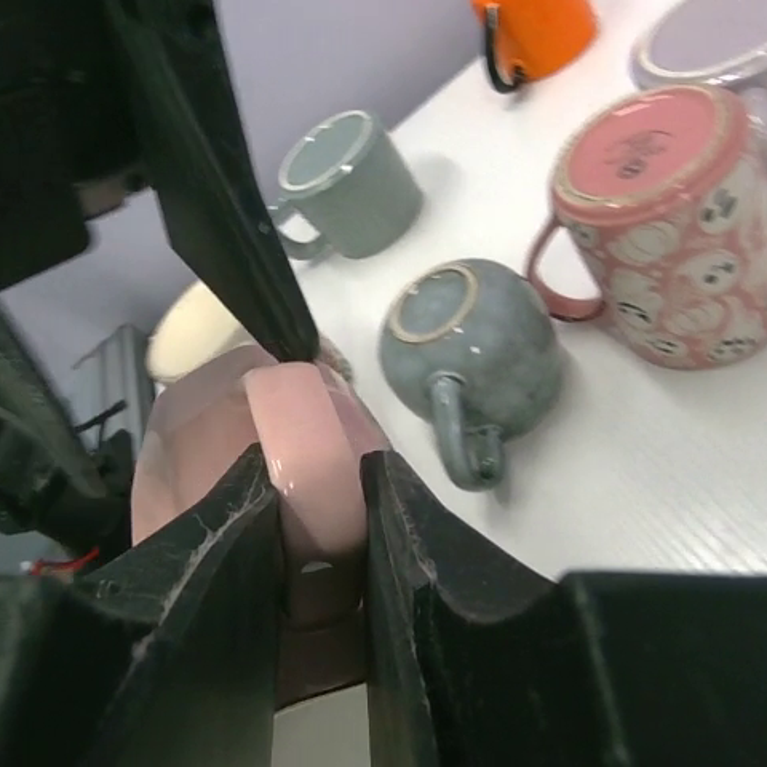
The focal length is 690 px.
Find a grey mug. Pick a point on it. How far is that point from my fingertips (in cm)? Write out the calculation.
Where the fingertips would meet: at (325, 464), depth: about 14.9 cm
Grey mug: at (349, 184), depth: about 53.7 cm
Forward = object depth - fingertip depth = 53.7 - 14.9 = 38.8 cm
Right of the fingertips: about 1.2 cm
Down from the fingertips: about -17.0 cm
Straight-line distance = sqrt(forward^2 + right^2 + down^2) = sqrt(38.8^2 + 1.2^2 + (-17.0)^2) = 42.4 cm
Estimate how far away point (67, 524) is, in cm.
54.2
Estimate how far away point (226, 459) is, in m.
0.15
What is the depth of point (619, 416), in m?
0.37
